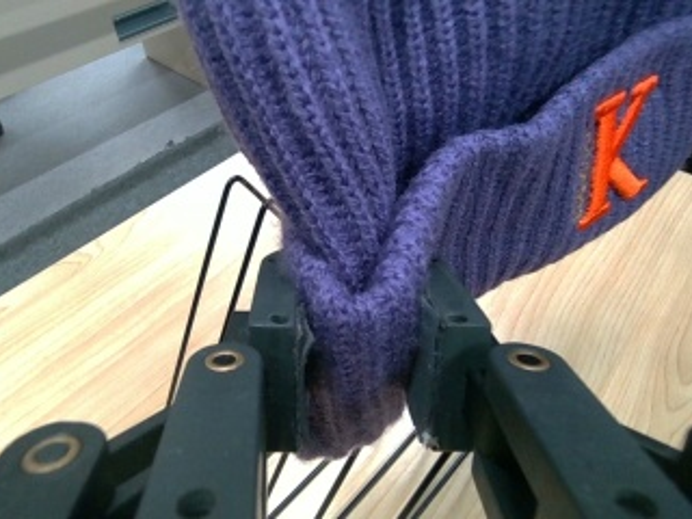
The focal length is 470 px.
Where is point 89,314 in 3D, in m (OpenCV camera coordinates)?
(-0.220, 0.047, 0.382)

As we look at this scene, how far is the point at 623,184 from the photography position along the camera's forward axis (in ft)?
0.49

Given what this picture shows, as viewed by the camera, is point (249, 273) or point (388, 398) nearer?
point (388, 398)

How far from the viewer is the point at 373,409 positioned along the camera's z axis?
0.09 m

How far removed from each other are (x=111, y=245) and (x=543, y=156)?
0.43 meters

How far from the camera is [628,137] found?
14.7 cm

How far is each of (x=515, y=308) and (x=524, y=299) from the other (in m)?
0.01

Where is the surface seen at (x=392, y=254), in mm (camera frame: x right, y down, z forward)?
(8, -1, 86)

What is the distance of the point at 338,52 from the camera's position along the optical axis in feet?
0.24

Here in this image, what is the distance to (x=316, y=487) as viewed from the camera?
12.01 inches

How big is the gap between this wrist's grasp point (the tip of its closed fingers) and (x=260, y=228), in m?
0.35

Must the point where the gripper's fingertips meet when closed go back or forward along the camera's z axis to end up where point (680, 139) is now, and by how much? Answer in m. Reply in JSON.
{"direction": "forward", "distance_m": 0.039}

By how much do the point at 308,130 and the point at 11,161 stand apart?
172.2 cm

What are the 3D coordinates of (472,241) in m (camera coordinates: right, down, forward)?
(0.030, -0.004, 0.114)

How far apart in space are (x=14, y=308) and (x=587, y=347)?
480 millimetres

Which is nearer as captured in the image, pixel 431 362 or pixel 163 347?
pixel 431 362

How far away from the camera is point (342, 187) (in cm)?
8.3

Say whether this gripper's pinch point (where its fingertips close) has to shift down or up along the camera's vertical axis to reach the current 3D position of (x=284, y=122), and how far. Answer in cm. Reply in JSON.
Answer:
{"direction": "up", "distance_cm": 3.0}

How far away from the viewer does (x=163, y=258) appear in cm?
42.7

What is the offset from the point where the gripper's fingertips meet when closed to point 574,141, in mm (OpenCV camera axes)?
(61, -38, 15)

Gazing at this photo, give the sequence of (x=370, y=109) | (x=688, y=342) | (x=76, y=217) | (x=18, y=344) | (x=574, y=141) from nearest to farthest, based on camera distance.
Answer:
(x=370, y=109), (x=574, y=141), (x=18, y=344), (x=688, y=342), (x=76, y=217)

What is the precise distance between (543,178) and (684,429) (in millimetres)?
331

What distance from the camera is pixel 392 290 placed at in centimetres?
8.4

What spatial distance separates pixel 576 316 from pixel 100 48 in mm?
1347

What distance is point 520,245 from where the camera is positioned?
13.5cm

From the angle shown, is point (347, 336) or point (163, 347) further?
point (163, 347)

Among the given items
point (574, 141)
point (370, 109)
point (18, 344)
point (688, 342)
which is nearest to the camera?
point (370, 109)
